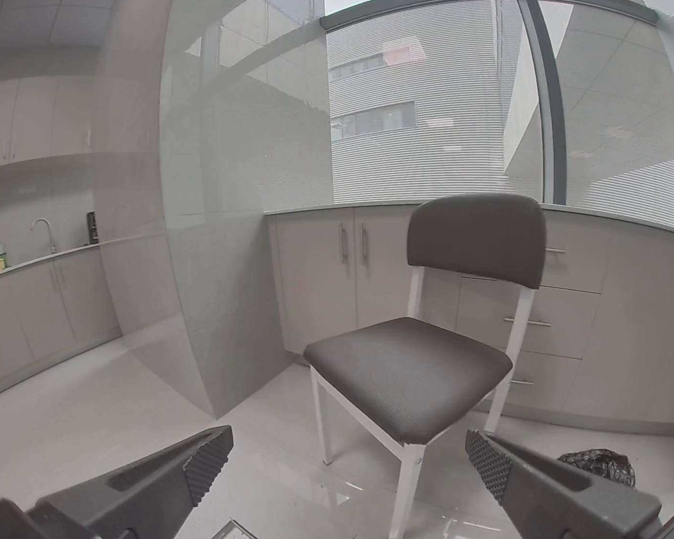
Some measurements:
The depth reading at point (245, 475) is sixty-one centimetres.
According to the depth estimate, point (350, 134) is one hundred forty-one centimetres from the camera.
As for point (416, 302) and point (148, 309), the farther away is point (148, 309).
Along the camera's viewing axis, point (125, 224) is eighty-nine centimetres out.
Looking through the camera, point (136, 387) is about one hundred five centimetres away.
